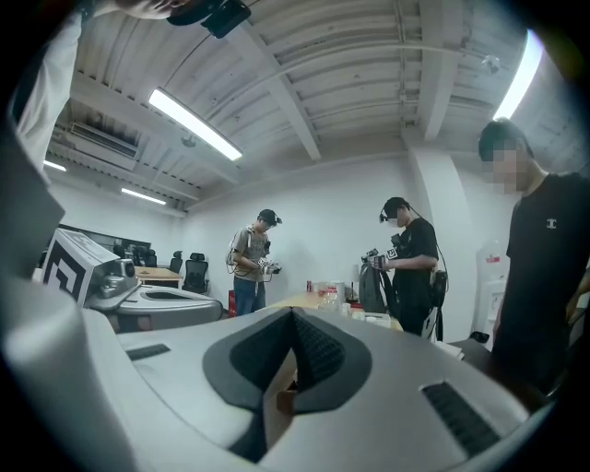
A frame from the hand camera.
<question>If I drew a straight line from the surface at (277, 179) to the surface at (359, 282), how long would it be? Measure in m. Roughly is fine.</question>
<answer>1.96 meters</answer>
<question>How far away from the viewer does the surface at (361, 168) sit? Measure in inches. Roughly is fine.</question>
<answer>67 inches</answer>
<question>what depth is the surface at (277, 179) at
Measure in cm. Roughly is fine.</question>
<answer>223 centimeters</answer>
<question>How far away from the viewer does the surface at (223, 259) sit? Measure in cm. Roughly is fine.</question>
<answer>249 centimeters</answer>
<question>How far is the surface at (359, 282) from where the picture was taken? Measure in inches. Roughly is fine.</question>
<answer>40 inches</answer>
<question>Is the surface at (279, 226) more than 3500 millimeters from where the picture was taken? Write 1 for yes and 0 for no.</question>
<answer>0</answer>
